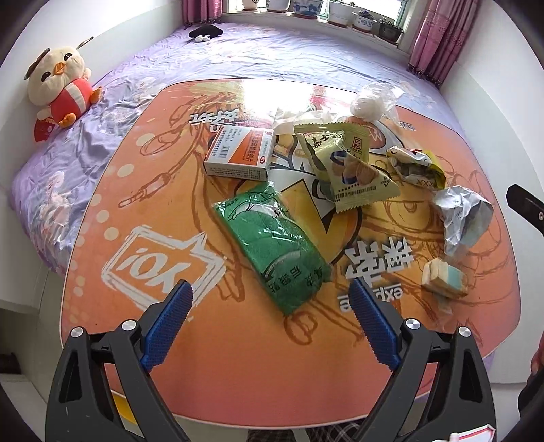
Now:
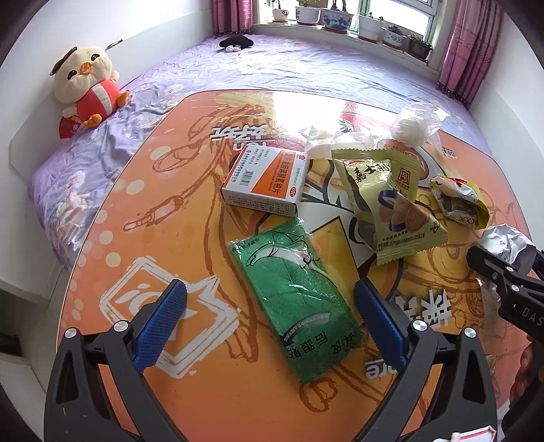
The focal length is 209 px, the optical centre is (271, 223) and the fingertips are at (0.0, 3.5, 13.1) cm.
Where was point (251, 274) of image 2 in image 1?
[233, 226]
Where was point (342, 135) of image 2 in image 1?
[304, 113]
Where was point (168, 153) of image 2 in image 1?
[152, 138]
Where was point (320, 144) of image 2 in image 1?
[285, 122]
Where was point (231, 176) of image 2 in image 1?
[211, 151]
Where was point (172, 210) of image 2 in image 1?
[162, 185]
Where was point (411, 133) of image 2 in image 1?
[368, 109]
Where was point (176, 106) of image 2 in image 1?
[154, 98]
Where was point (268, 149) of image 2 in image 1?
[240, 128]
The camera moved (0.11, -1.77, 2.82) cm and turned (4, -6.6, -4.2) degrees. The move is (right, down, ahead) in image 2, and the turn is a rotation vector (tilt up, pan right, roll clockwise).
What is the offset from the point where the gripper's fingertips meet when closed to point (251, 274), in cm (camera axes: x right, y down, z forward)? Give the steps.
Match in image 1: (233, 226)
Lens distortion: small
Without the rotation = (233, 226) rotated by (-4, 6.6, 4.2) degrees = (257, 239)
Disparity in y = 239 - 274 = -35 px
Pixels from centre = 239 - 223 = 16 px
Depth = (focal length * move down - pixels from centre * move ahead) / disparity = (209 * (-1.77) - 16 * 2.82) / (-35) = (-369.93 - 45.12) / (-35) = -415.05 / (-35) = 11.9 cm
Right of the camera = (x - centre x) * depth / focal length = (251 - 271) * 11.9 / 209 = -1.1 cm
Down from the camera = (y - centre y) * depth / focal length = (274 - 223) * 11.9 / 209 = 2.9 cm
Offset = (right, down, depth) - fingertips = (-1.1, 2.9, 11.9) - (0.0, 3.5, 13.1) = (-1.1, -0.6, -1.2) cm
If I closed now, would that point be between the fingertips? yes
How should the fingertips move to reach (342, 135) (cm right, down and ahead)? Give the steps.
Match in image 1: (304, 113)
Lens distortion: too large to triangulate
Depth by eye: about 15.8 cm
Right of the camera: about 6.0 cm
Down from the camera: about -7.4 cm
Offset = (right, down, depth) - fingertips = (6.0, -7.4, 15.8) - (0.0, 3.5, 13.1) = (6.0, -10.9, 2.7) cm
If I closed now, would that point be between the fingertips? no
